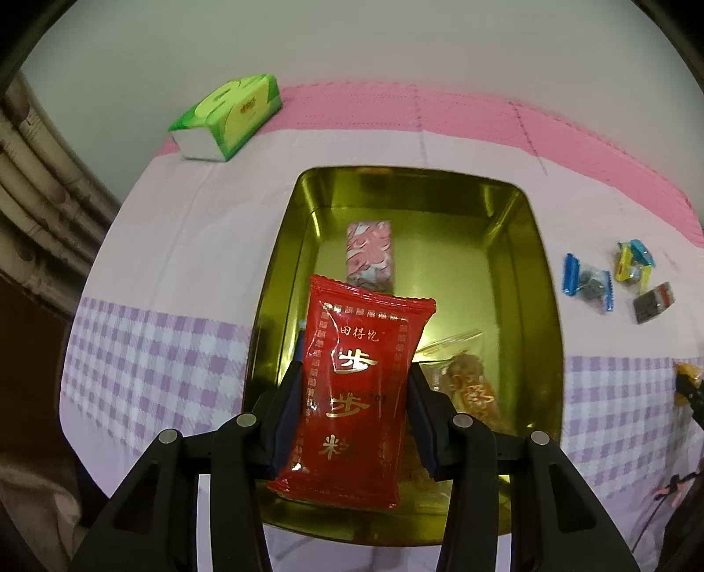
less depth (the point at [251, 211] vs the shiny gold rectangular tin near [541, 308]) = the shiny gold rectangular tin near [541, 308]
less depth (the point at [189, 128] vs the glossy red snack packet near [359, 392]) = the glossy red snack packet near [359, 392]
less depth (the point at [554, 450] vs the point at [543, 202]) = the point at [554, 450]
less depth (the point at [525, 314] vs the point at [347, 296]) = the point at [347, 296]
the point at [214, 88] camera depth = 33 centimeters
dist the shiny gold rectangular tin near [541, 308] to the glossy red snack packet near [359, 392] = 13 centimeters
